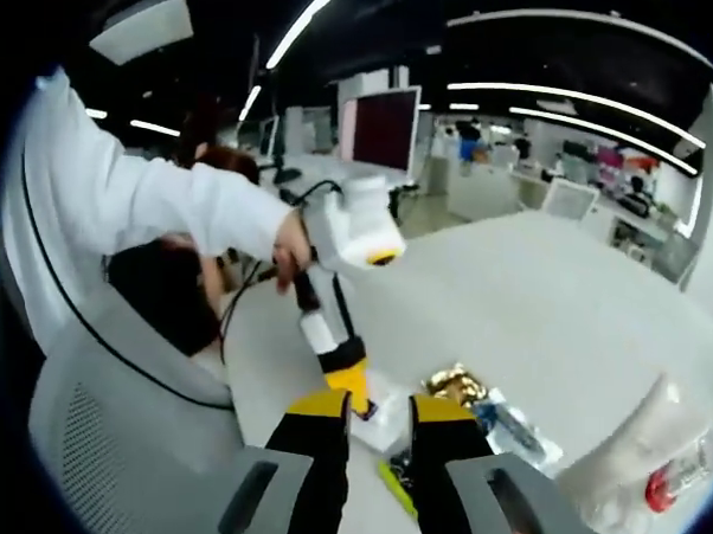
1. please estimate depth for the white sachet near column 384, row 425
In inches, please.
about 8.2in
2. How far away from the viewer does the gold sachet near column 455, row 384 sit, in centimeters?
about 25.0cm
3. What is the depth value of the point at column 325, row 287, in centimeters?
about 19.3cm
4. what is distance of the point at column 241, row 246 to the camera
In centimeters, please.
about 23.0cm
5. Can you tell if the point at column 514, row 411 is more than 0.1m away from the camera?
yep
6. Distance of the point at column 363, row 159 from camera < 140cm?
yep
